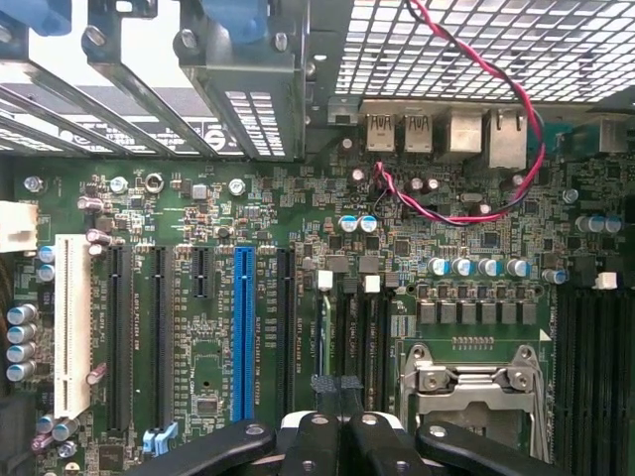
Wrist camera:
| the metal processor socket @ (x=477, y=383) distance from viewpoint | 0.20 m. |
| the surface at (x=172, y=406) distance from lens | 0.20 m. |
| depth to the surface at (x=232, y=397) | 0.20 m. |
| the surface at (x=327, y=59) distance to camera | 0.13 m. |
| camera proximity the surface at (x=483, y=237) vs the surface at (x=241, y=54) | The surface at (x=241, y=54). |
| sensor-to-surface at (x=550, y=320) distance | 0.20 m. |
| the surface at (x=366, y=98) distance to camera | 0.16 m. |
